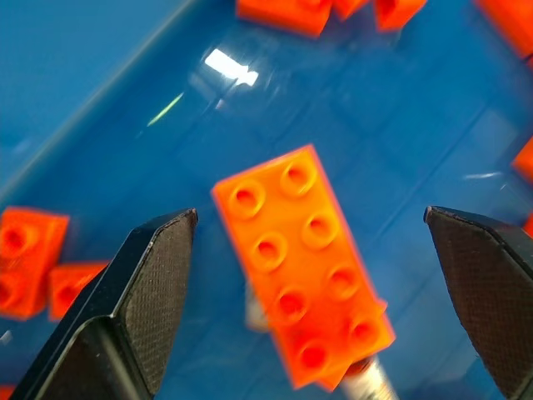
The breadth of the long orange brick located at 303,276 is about 1.2 in.
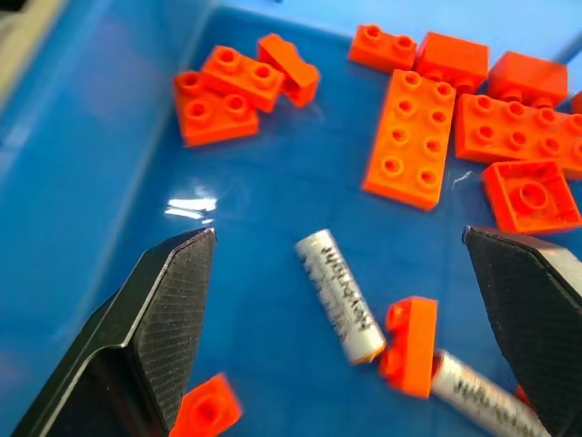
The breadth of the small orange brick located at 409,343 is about 0.6 in.
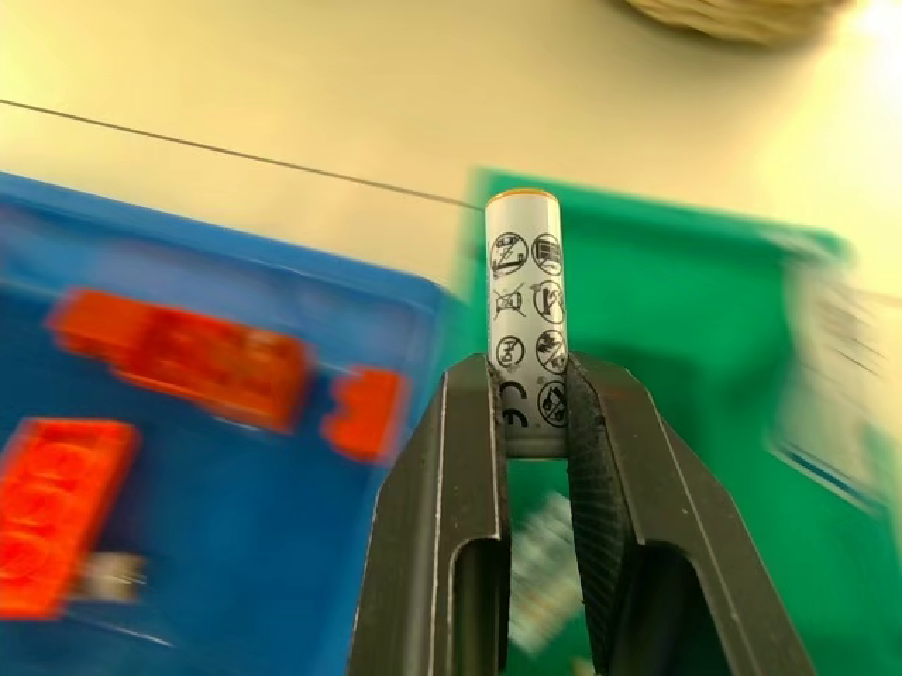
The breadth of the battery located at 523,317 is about 0.5 in.
